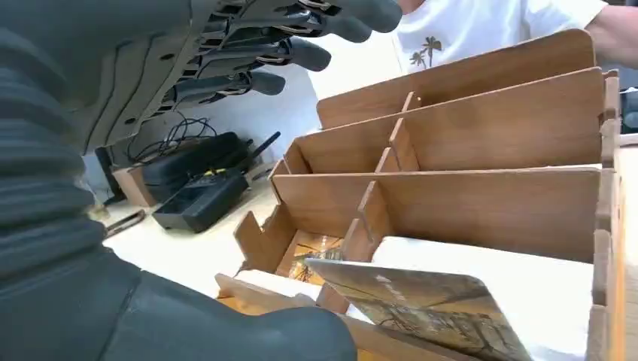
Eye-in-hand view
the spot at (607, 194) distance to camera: 107 millimetres
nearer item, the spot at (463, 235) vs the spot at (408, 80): the spot at (463, 235)
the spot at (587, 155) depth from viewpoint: 161 millimetres
